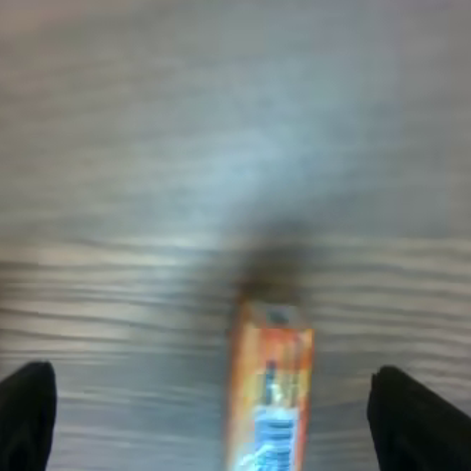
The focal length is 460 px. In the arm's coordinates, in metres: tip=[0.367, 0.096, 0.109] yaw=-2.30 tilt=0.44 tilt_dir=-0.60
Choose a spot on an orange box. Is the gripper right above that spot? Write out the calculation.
Orange box: at (272, 333)
Going straight down, the gripper lands at: (232, 298)
Offset right in the image ≈ 0.015 m
Offset up in the image ≈ -0.003 m
Image right, in the arm's axes = (cos(yaw), sin(yaw)) = (cos(-2.30), sin(-2.30)) = (-0.666, -0.746)
Image up, in the arm's axes = (-sin(yaw), cos(yaw)) = (0.746, -0.666)
Move = offset right * image right + offset up * image up = 0.015 * (-0.666, -0.746) + (-0.003) * (0.746, -0.666) = (-0.012, -0.009) m
New position = tip + move = (0.367, 0.096) + (-0.012, -0.009) = (0.355, 0.087) m
Length of the move = sqrt((-0.012)^2 + (-0.009)^2) = 0.015 m
Lined up (within 0.02 m)? 0.015 < 0.02, so yes
